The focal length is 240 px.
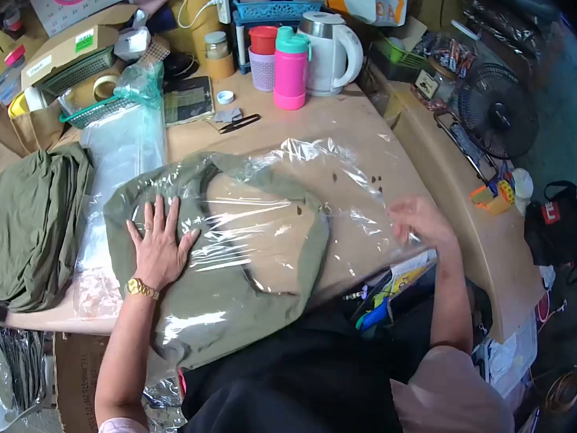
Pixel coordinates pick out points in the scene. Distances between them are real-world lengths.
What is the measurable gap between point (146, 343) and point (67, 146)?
1.713ft

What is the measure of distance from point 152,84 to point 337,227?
529 mm

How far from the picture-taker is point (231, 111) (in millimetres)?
526

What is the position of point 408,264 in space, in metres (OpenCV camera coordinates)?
(0.258, 0.098, 0.462)

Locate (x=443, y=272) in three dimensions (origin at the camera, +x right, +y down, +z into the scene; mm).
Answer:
(259, 87, 333)

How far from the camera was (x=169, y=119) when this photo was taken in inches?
19.68

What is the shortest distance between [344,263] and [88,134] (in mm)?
717

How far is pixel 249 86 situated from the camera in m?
0.600

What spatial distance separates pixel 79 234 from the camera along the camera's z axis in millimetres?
341

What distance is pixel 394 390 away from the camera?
21.5 centimetres

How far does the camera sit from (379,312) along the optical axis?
0.454 metres

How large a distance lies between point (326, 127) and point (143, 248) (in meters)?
0.450

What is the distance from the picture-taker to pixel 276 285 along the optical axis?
0.377 metres

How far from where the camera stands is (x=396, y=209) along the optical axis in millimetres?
394

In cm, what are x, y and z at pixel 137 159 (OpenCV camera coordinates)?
(-32.5, -12.9, 44.7)

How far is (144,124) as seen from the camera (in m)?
0.485

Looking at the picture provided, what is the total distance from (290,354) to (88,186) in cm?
52.5
